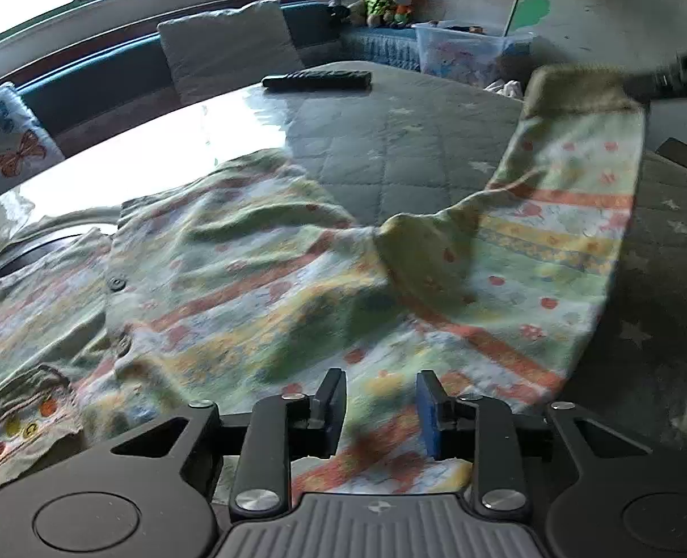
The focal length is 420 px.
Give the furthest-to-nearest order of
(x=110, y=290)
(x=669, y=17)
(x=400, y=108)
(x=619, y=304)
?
(x=669, y=17), (x=400, y=108), (x=110, y=290), (x=619, y=304)

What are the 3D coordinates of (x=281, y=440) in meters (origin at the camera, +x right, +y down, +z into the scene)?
(-0.013, 0.033, 0.083)

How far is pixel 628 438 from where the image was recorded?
0.07 m

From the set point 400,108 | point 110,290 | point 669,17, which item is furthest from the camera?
point 669,17

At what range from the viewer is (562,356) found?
0.18 metres

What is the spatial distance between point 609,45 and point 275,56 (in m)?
1.42

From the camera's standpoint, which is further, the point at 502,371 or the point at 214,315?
the point at 214,315

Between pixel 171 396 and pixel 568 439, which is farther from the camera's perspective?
pixel 171 396

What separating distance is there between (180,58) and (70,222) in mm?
1566

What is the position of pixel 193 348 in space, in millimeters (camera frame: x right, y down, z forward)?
(-80, 36, 211)

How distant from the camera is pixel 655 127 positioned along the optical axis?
3.787 feet

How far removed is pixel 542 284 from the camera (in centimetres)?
22.3

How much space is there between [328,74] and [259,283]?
0.45m

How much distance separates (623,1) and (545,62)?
0.44 m

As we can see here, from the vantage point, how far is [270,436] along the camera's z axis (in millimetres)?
84

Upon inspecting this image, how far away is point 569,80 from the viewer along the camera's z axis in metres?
0.25

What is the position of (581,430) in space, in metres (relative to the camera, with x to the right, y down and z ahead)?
(0.054, 0.035, 0.081)

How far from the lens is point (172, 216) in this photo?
0.32m

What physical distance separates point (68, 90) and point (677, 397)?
199.3 cm

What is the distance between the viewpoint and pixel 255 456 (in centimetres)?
7.6

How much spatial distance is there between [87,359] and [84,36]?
2.50 metres

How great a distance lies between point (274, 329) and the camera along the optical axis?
21.3cm

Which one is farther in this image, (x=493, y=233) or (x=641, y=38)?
(x=641, y=38)
